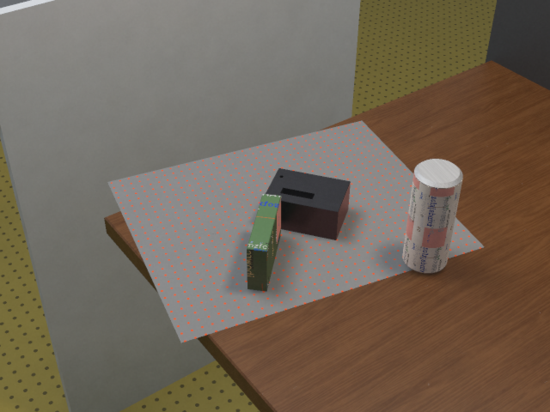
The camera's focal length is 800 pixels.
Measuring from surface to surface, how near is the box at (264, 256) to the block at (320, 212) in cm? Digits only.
1.2

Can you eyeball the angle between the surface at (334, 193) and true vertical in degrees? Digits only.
90

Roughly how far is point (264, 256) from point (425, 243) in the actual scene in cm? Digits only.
18.6

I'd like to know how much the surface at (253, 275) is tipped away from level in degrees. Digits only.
90

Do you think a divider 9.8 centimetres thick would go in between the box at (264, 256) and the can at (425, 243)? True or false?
True.

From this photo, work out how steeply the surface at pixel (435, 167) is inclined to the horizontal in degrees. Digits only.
0

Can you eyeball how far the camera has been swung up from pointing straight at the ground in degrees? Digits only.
51

